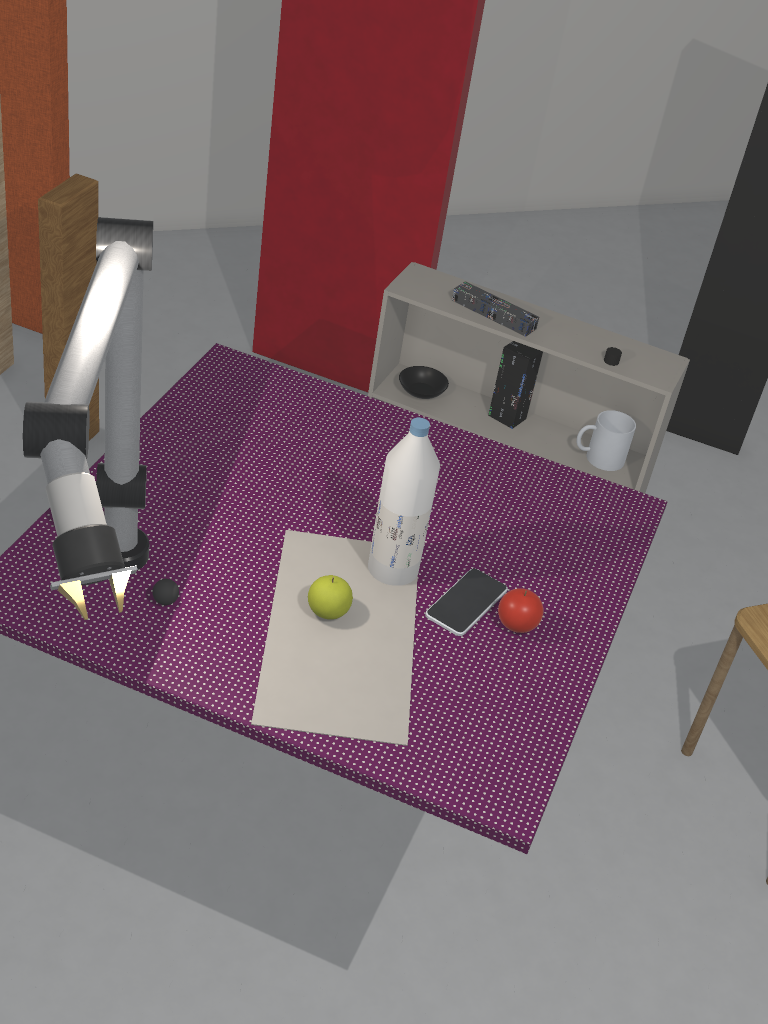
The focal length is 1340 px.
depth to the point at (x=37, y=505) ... 359 centimetres
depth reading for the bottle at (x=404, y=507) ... 216 centimetres
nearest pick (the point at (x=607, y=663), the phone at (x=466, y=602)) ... the phone at (x=466, y=602)
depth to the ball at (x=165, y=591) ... 214 centimetres
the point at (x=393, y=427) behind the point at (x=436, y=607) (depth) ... 38 centimetres
